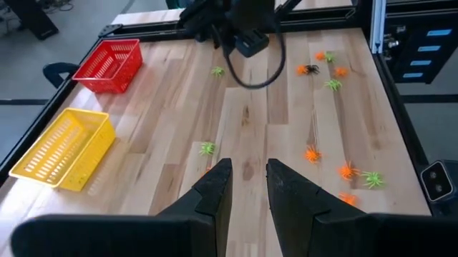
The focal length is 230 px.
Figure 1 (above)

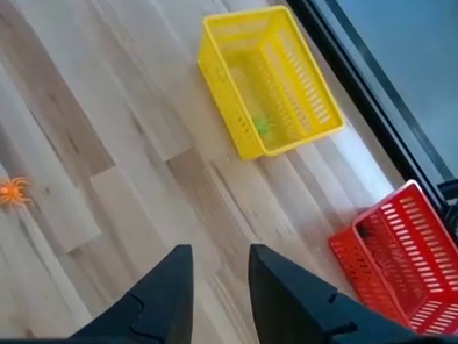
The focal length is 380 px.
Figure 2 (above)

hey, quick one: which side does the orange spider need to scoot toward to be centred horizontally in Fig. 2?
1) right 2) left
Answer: 1
